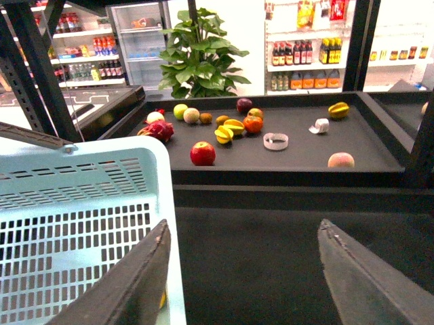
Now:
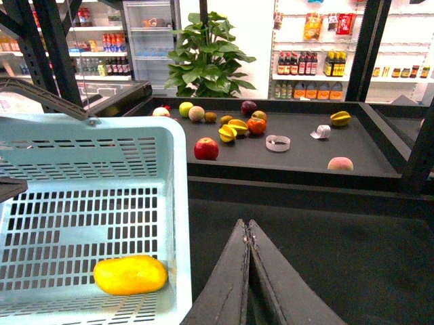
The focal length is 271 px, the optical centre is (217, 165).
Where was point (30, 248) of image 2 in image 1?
[23, 277]
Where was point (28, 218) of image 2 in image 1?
[18, 246]
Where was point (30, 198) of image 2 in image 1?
[18, 225]
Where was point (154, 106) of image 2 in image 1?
[148, 111]
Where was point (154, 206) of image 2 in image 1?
[147, 223]
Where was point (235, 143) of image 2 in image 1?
[232, 144]
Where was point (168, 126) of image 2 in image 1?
[149, 146]
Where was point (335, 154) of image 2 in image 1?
[335, 149]
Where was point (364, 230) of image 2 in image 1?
[369, 229]
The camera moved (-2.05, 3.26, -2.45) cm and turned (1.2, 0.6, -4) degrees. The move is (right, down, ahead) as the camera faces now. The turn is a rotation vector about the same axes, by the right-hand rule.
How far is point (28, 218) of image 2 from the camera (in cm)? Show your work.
In image 1: (18, 246)
Lens distortion: small
Corrected for the turn = (18, 246) rotated by (-1.2, -0.6, 4) degrees = (7, 238)
Parallax in x = 7 − 28 = -21 px
Pixels from centre = 7 − 217 = -210 px
Depth = (focal length × move right − pixels from centre × move ahead) / parallax = (271 × (-2.05) − (-210) × (-2.45)) / (-21) = (-555.55 − 514.5) / (-21) = -1070.05 / (-21) = 51.0 cm
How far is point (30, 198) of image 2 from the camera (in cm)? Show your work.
In image 1: (18, 225)
Lens distortion: small
Corrected for the turn = (18, 225) rotated by (-1.2, -0.6, 4) degrees = (9, 217)
Parallax in x = 9 − 30 = -21 px
Pixels from centre = 9 − 217 = -208 px
Depth = (focal length × move right − pixels from centre × move ahead) / parallax = (271 × (-2.05) − (-208) × (-2.45)) / (-21) = (-555.55 − 509.6) / (-21) = -1065.15 / (-21) = 50.7 cm
